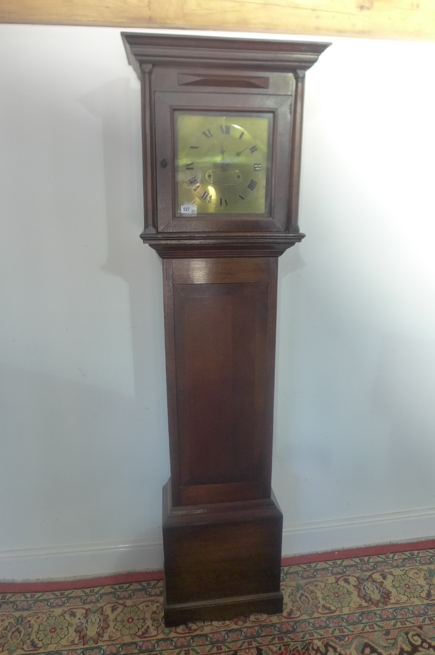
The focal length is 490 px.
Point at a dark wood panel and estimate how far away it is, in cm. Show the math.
Location: (221, 381)
Edge pixels: (221, 285), (221, 481)
Size in pixels = 481 − 285 = 196 px
Physical size ≈ 63.5 cm
Depth = focal length × physical size ÷ size in pixels = 490 × 63.5 ÷ 196 = 158.8 cm
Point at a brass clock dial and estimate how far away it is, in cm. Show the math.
Location: (222, 164)
Edge pixels: (219, 213), (225, 115)
Size in pixels = √((225 − 219)² + (213 − 115)²) = 98 px
Physical size ≈ 28.4 cm
Depth = focal length × physical size ÷ size in pixels = 490 × 28.4 ÷ 98 = 142.0 cm
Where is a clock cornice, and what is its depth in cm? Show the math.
Location: (221, 51)
Edge pixels: (125, 48), (318, 55)
Size in pixels = √((318 − 125)² + (55 − 48)²) = 193 px
Physical size ≈ 52.1 cm
Depth = focal length × physical size ÷ size in pixels = 490 × 52.1 ÷ 193 = 132.3 cm
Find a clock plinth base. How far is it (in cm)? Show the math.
Location: (221, 560)
Edge pixels: (164, 609), (278, 509)
Size in pixels = √((278 − 164)² + (609 − 509)²) = 152 px
Physical size ≈ 52.7 cm
Depth = focal length × physical size ÷ size in pixels = 490 × 52.7 ÷ 152 = 169.9 cm
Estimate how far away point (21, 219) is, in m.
1.631
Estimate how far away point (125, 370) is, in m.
1.781
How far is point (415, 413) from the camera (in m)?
1.992
